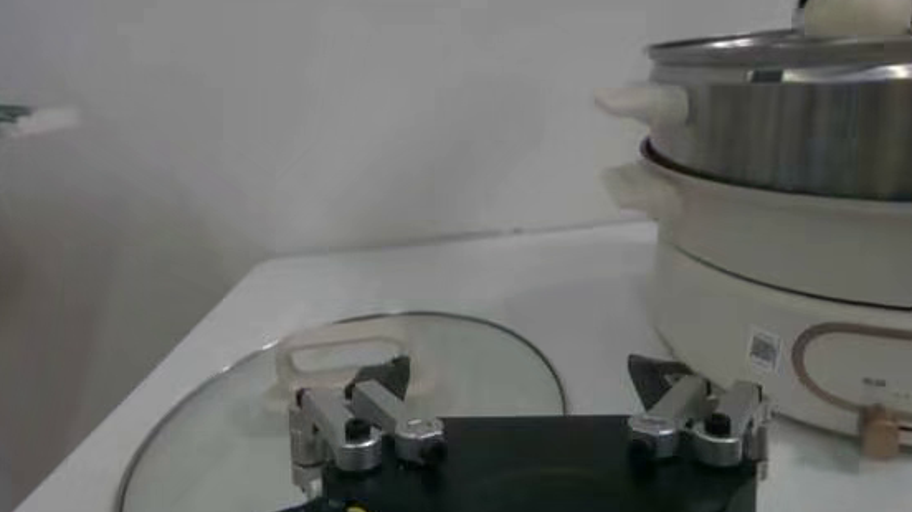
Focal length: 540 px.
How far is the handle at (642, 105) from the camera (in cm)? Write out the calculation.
Physical span ≈ 5.7 cm
Endpoints: (597, 105), (688, 105)
Span in pixels = 688 - 597 = 91 px
Depth = focal length · physical span / span in pixels = 540 · 5.7 / 91 = 33.8 cm
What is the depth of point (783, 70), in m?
0.26
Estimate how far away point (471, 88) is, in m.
0.63
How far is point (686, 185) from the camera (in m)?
0.33
